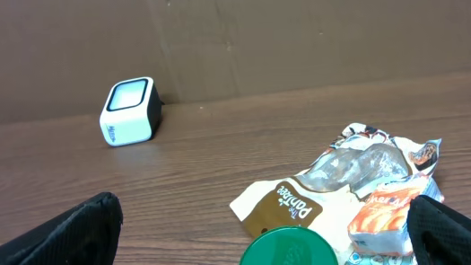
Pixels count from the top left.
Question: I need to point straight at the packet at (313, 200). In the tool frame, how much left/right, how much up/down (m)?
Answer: 0.043 m right and 0.140 m down

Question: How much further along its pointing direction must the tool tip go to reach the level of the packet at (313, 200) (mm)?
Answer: approximately 153 mm

